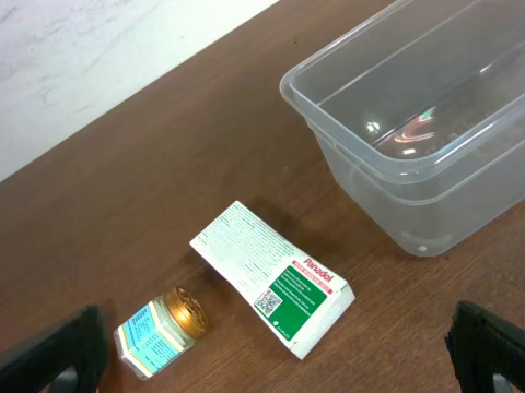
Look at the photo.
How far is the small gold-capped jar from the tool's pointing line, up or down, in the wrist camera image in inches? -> 3.9 inches down in the tool frame.
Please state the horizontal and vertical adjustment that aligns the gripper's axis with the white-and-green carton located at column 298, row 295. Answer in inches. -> Move 0.4 inches to the right and 2.9 inches down.
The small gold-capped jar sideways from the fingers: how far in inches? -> 2.8 inches to the left.
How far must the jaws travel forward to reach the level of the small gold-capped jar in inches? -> Roughly 3.7 inches.
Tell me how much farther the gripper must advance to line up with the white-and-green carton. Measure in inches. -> Close to 3.7 inches.
